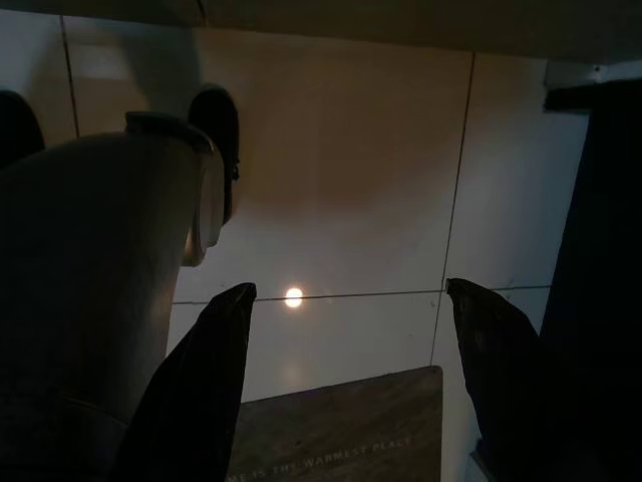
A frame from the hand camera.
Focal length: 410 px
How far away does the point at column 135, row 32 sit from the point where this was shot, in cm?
49.5
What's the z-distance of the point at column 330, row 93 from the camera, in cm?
55.8
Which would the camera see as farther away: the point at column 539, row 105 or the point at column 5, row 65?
point at column 539, row 105
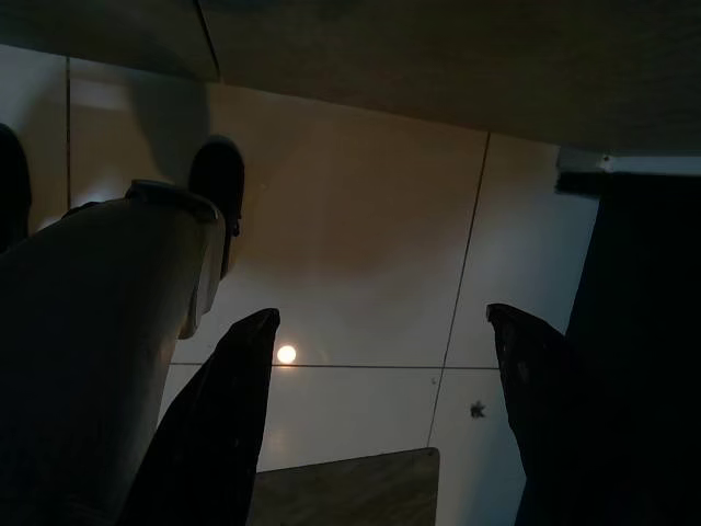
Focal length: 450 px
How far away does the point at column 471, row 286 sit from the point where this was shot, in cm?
69.9
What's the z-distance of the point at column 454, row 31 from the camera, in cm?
24.0
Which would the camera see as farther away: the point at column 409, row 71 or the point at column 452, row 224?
point at column 452, row 224
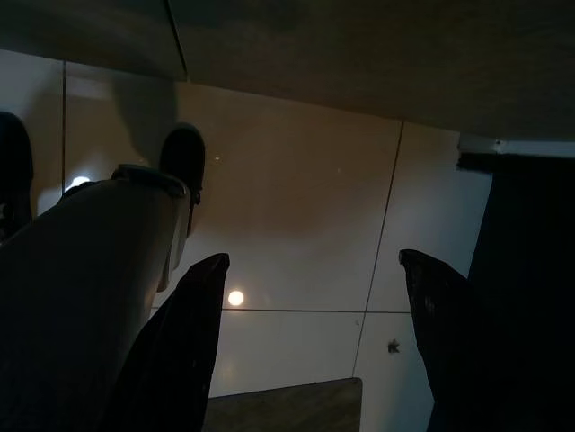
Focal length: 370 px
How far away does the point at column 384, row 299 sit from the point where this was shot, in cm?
73.0
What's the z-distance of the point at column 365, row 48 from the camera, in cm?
26.5
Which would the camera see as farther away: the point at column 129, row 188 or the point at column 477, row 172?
point at column 477, row 172
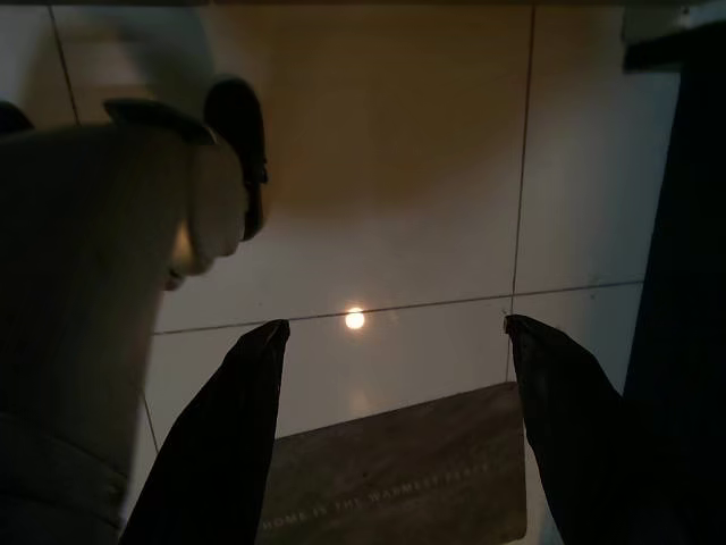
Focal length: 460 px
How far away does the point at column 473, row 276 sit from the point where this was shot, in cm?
66.1
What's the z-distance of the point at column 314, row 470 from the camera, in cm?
71.6
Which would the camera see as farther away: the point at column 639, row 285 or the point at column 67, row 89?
point at column 639, row 285
